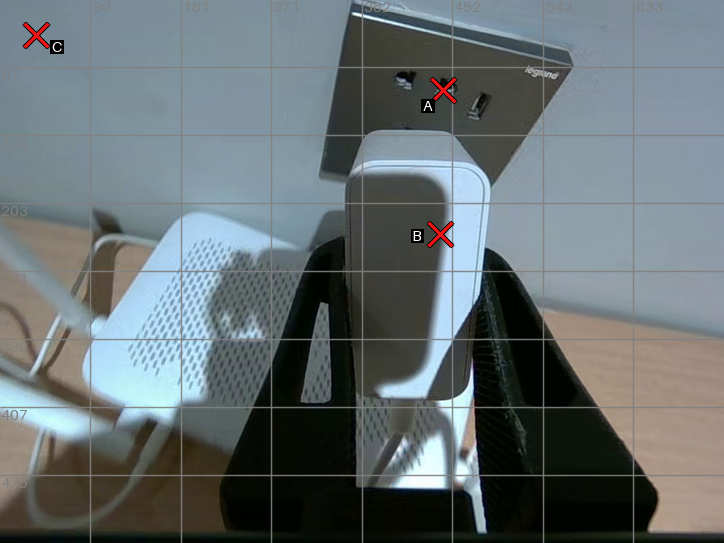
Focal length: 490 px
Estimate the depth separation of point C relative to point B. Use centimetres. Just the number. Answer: 9.4
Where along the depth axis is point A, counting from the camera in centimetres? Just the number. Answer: 20.9
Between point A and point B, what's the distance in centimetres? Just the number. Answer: 13.1
